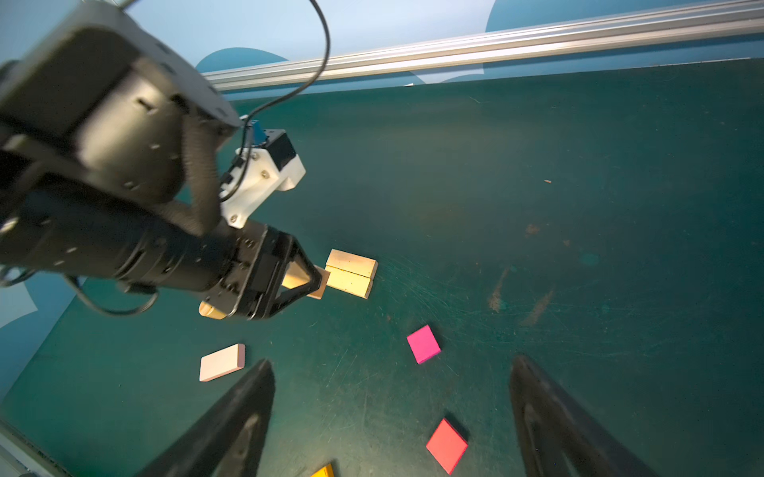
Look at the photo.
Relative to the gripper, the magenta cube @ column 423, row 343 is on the right.
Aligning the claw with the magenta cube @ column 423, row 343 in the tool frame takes 4.8 cm to the right and 17.6 cm down.
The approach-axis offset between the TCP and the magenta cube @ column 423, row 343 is 16.0 cm.
